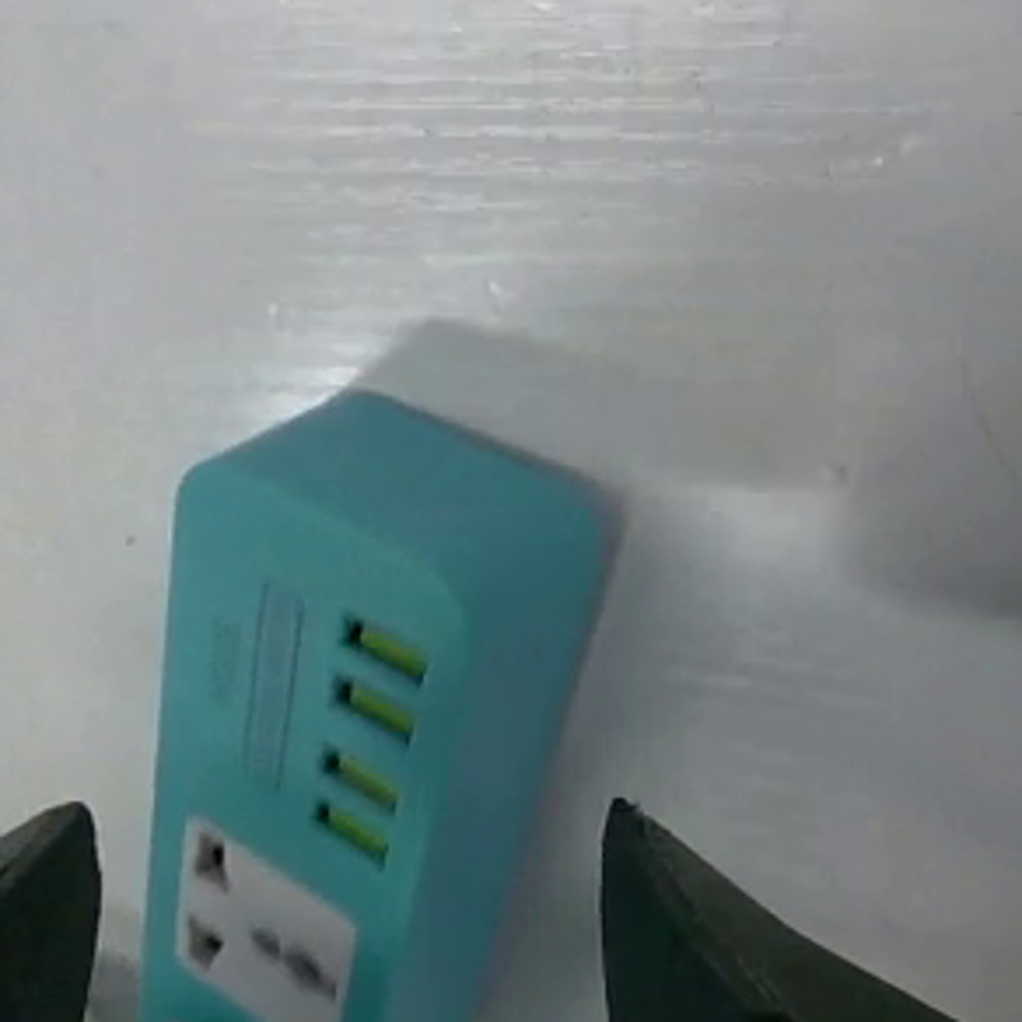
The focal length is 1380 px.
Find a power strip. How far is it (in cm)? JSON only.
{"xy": [383, 572], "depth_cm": 16.4}
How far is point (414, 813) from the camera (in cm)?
17.9
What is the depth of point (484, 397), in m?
0.189
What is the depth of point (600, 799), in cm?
21.1
